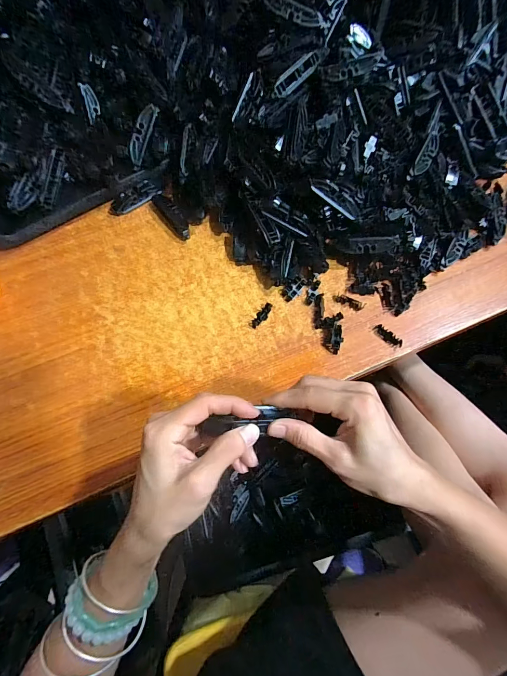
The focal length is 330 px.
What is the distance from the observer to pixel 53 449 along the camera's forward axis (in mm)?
356

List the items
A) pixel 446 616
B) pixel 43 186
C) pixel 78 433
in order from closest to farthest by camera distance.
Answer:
pixel 446 616
pixel 78 433
pixel 43 186

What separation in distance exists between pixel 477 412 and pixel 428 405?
2.52 inches

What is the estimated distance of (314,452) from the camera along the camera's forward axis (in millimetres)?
240

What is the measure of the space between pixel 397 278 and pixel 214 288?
226 millimetres

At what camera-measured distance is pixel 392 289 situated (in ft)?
1.314

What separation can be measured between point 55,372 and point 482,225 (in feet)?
1.798

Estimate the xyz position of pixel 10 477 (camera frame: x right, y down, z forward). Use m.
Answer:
(-0.244, 0.141, 0.350)

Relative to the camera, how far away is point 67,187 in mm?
435

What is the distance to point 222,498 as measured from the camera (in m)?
0.713

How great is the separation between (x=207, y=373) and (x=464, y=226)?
0.362m

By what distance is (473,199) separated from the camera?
40.7 centimetres

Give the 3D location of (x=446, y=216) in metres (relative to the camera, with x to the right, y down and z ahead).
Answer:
(0.238, -0.149, 0.401)

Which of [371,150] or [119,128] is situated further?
[119,128]

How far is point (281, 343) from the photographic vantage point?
1.278 ft

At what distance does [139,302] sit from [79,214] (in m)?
0.160

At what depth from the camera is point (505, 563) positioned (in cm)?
22.8

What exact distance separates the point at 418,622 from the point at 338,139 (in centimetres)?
48.7

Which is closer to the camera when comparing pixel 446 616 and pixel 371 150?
pixel 446 616

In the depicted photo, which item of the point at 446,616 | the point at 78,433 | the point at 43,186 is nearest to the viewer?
the point at 446,616

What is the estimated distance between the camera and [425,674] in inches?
11.11

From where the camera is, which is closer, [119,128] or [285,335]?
[285,335]

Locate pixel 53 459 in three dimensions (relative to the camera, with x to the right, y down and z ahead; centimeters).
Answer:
(-20.5, 12.5, 35.5)
